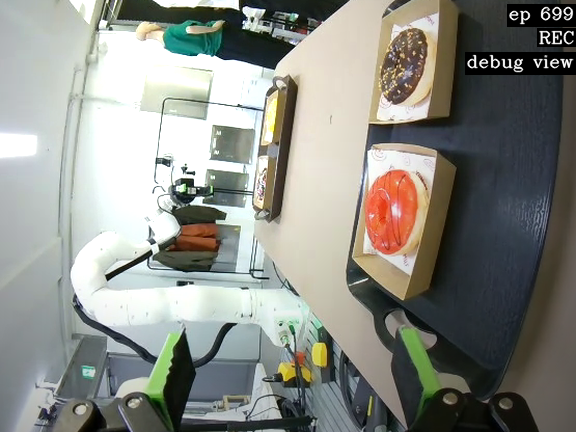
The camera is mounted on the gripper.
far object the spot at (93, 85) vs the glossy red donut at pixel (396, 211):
spot at (93, 85)
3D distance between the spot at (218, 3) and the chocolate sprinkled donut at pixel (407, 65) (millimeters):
2275
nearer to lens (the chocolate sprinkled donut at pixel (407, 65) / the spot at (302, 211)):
chocolate sprinkled donut at pixel (407, 65)
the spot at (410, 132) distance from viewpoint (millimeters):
419
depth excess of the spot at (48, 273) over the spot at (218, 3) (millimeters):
1244
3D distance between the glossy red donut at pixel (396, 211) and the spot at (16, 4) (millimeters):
3043
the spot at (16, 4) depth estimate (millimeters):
1919
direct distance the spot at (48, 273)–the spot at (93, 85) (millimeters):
2278
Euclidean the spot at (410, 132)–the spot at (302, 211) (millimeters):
396
